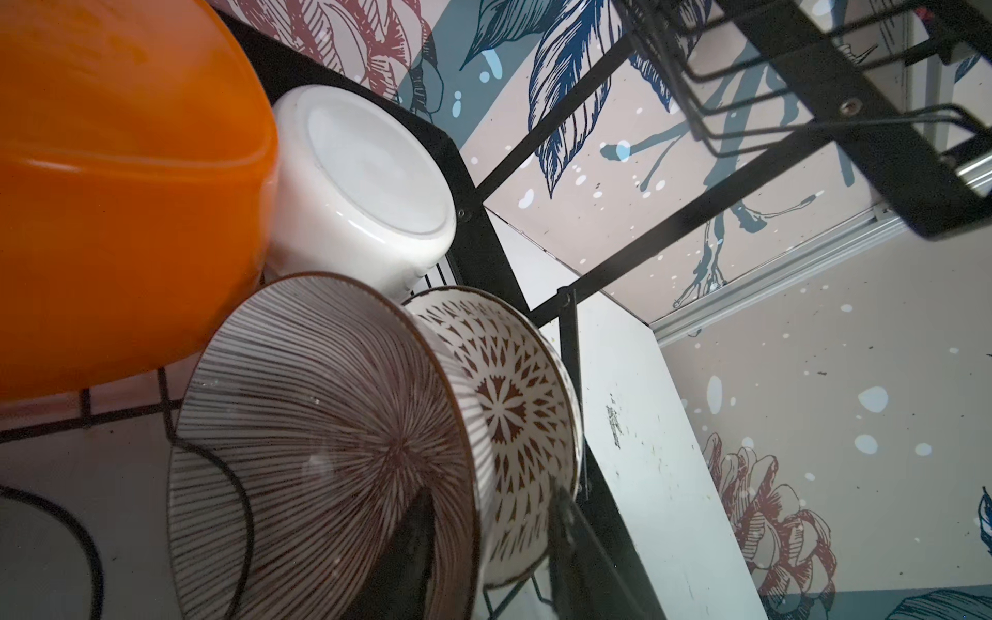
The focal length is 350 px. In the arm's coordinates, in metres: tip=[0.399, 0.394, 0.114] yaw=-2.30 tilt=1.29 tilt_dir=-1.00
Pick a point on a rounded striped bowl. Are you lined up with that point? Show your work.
Rounded striped bowl: at (321, 419)
Where the gripper would land if lowered straight down: (374, 538)
Error right in the image ≈ -0.031 m
Error up in the image ≈ 0.034 m
Image right, in the arm's axes = (cos(yaw), sin(yaw)) = (cos(-2.30), sin(-2.30)) = (-0.666, -0.746)
Image up, in the arm's axes = (-sin(yaw), cos(yaw)) = (0.746, -0.666)
Move = error right × image right + error up × image up = -0.031 × (-0.666, -0.746) + 0.034 × (0.746, -0.666) = (0.046, 0.000) m
Target = tip + move = (0.399, 0.394) + (0.046, 0.000) = (0.445, 0.394) m
Distance to move = √(0.046² + 0.000²) = 0.046 m
Lined up (within 0.02 m)? 0.046 ≥ 0.02, so no
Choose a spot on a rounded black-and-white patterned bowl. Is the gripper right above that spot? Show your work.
Rounded black-and-white patterned bowl: at (515, 409)
Where the gripper would land if lowered straight down: (374, 538)
Error right in the image ≈ 0.053 m
Error up in the image ≈ 0.056 m
Image right, in the arm's axes = (cos(yaw), sin(yaw)) = (cos(-2.30), sin(-2.30)) = (-0.666, -0.746)
Image up, in the arm's axes = (-sin(yaw), cos(yaw)) = (0.746, -0.666)
Move = error right × image right + error up × image up = 0.053 × (-0.666, -0.746) + 0.056 × (0.746, -0.666) = (0.006, -0.077) m
Target = tip + move = (0.399, 0.394) + (0.006, -0.077) = (0.405, 0.317) m
Distance to move = √(0.006² + (-0.077)²) = 0.077 m
Lined up (within 0.02 m)? 0.077 ≥ 0.02, so no
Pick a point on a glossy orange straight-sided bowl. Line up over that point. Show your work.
Glossy orange straight-sided bowl: at (122, 205)
Where the gripper would land if lowered straight down: (374, 538)
Error right in the image ≈ -0.100 m
Error up in the image ≈ 0.044 m
Image right, in the arm's axes = (cos(yaw), sin(yaw)) = (cos(-2.30), sin(-2.30)) = (-0.666, -0.746)
Image up, in the arm's axes = (-sin(yaw), cos(yaw)) = (0.746, -0.666)
Move = error right × image right + error up × image up = -0.100 × (-0.666, -0.746) + 0.044 × (0.746, -0.666) = (0.099, 0.045) m
Target = tip + move = (0.399, 0.394) + (0.099, 0.045) = (0.498, 0.439) m
Distance to move = √(0.099² + 0.045²) = 0.109 m
Already lined up (within 0.02 m)? 0.109 ≥ 0.02, so no
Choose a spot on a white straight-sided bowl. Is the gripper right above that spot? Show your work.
White straight-sided bowl: at (365, 182)
Where the gripper would land if lowered straight down: (374, 538)
Error right in the image ≈ -0.053 m
Error up in the image ≈ 0.126 m
Image right, in the arm's axes = (cos(yaw), sin(yaw)) = (cos(-2.30), sin(-2.30)) = (-0.666, -0.746)
Image up, in the arm's axes = (-sin(yaw), cos(yaw)) = (0.746, -0.666)
Move = error right × image right + error up × image up = -0.053 × (-0.666, -0.746) + 0.126 × (0.746, -0.666) = (0.129, -0.044) m
Target = tip + move = (0.399, 0.394) + (0.129, -0.044) = (0.528, 0.350) m
Distance to move = √(0.129² + (-0.044)²) = 0.136 m
Lined up (within 0.02 m)? 0.136 ≥ 0.02, so no
